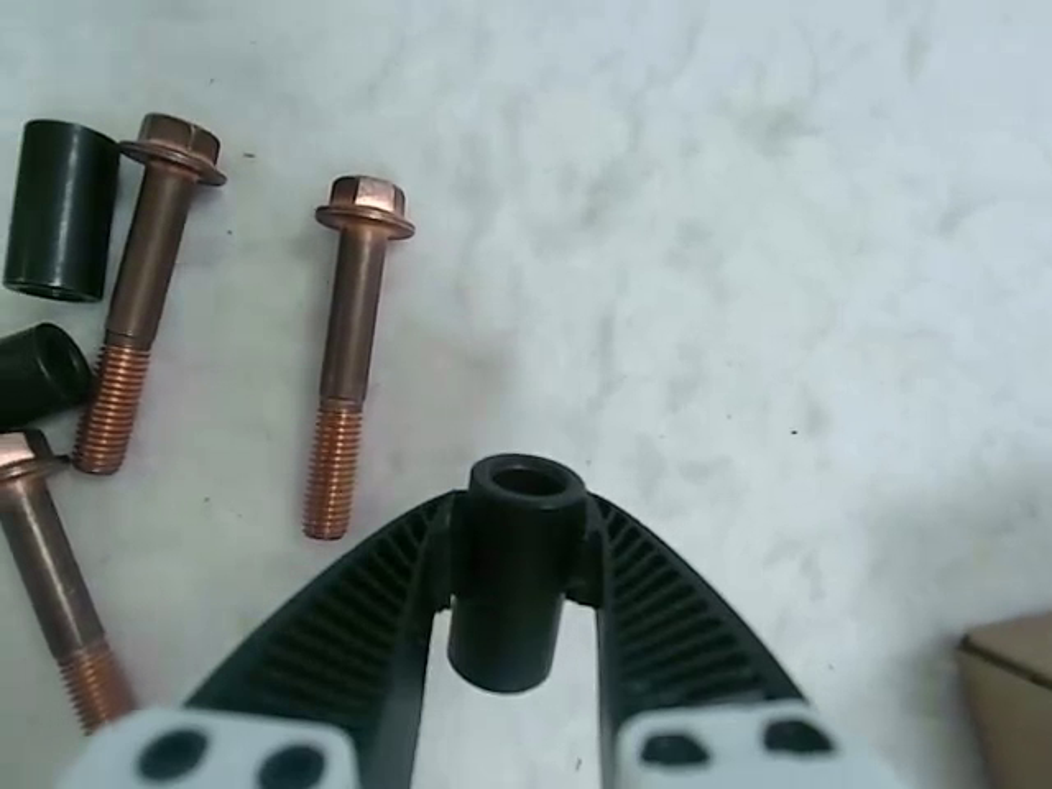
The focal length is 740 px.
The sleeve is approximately 0.020 m in width.
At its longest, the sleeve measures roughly 0.040 m.
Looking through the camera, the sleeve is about 0.119 m away.
